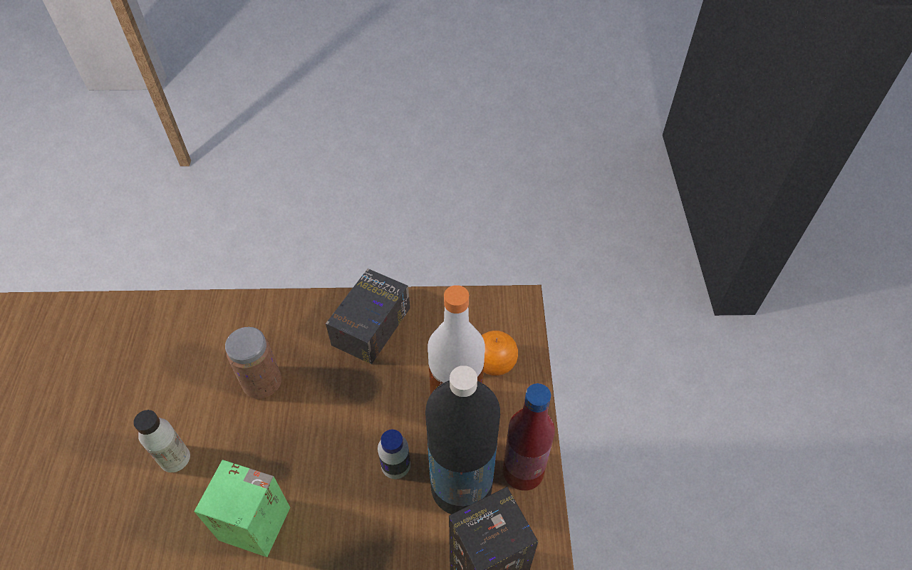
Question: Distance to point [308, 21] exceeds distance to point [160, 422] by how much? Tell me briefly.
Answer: Point [308, 21] is farther by 2160 mm.

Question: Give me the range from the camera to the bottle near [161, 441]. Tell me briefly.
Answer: Roughly 957 mm from the viewpoint.

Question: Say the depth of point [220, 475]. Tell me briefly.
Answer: About 902 mm.

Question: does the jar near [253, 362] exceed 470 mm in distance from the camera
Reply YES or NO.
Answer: YES

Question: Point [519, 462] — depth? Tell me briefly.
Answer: Approximately 936 mm.

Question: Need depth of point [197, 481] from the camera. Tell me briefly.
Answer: The camera is 1017 mm from point [197, 481].

